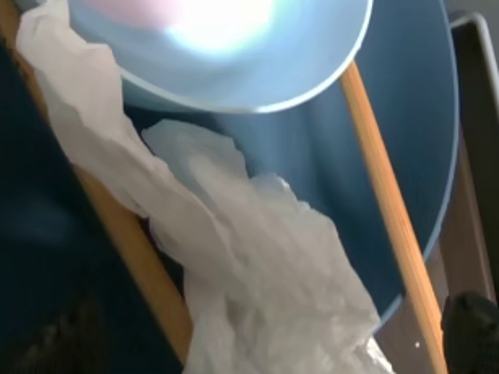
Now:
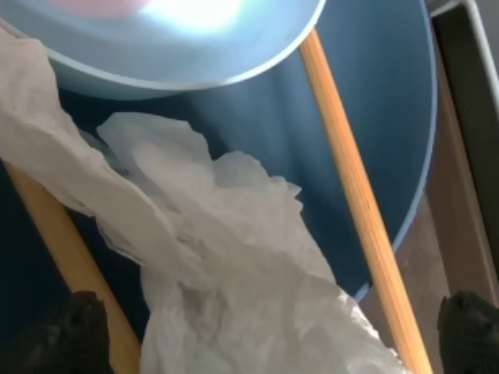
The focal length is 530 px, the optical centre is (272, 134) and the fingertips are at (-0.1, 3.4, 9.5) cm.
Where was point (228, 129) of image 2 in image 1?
[251, 144]
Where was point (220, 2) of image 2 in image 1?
[244, 26]
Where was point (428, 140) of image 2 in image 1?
[451, 155]
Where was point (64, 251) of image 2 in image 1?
[131, 250]
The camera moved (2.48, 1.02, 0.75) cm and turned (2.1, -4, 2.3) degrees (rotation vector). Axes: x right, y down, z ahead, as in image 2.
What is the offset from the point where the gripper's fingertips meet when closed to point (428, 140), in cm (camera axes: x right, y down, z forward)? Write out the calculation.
Match in image 1: (451, 155)
Lens distortion: small
Corrected for the turn = (451, 155) rotated by (-2.1, 4, -2.3) degrees = (495, 167)
Disparity in x = 495 - 428 = 67 px
Pixels from centre = 495 - 272 = 223 px
Depth = (focal length * move right - pixels from centre * move ahead) / disparity = (530 * 2.48 - 223 * 0.75) / 67 = (1314.4 - 167.25) / 67 = 1147.15 / 67 = 17.1 cm
Right of the camera = (x - centre x) * depth / focal length = (428 - 272) * 17.1 / 530 = 5.0 cm
Down from the camera = (y - centre y) * depth / focal length = (140 - 134) * 17.1 / 530 = 0.2 cm
From the fingertips = (right, down, depth) - fingertips = (5.0, 0.2, 17.1) - (-0.1, 3.4, 9.5) = (5.1, -3.2, 7.6) cm
Between the fingers? no
